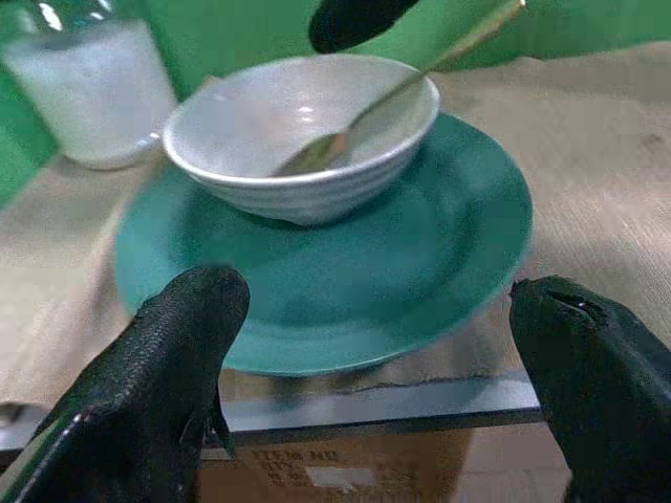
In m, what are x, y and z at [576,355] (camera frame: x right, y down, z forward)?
(0.042, 0.018, 0.075)

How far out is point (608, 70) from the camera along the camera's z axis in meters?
0.36

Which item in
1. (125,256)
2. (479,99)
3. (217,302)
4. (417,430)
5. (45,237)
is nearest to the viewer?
(217,302)

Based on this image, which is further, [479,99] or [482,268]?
[479,99]

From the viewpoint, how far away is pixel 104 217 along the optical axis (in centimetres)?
29.3

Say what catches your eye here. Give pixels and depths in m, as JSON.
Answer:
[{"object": "plate", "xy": [336, 272], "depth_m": 0.226}]

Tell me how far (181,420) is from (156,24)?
389mm

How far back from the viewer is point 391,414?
0.595 feet

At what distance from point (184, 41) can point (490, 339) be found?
351mm

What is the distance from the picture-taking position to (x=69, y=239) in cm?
28.0

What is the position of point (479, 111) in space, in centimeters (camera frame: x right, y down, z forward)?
(11.0, -11.0, 33.3)

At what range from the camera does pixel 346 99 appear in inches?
11.01

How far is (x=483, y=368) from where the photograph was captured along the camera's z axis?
7.37 inches

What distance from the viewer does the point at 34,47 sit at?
281mm

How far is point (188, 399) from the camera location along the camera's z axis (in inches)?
2.79

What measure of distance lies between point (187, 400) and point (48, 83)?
0.32 meters

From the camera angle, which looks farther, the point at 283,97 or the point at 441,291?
the point at 283,97
